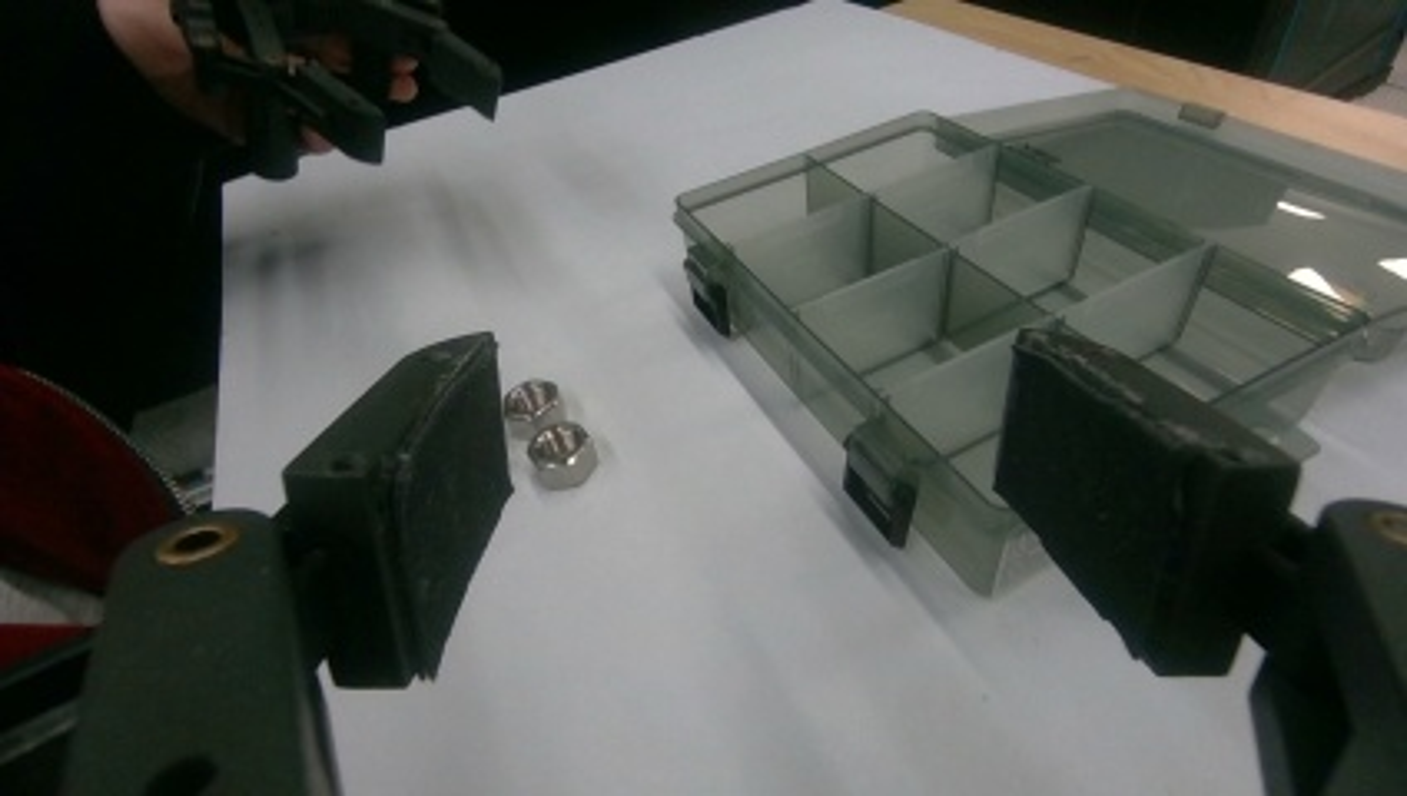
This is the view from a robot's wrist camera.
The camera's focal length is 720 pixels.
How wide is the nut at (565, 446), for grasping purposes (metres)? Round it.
0.02
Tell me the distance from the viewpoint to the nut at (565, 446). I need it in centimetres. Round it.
25
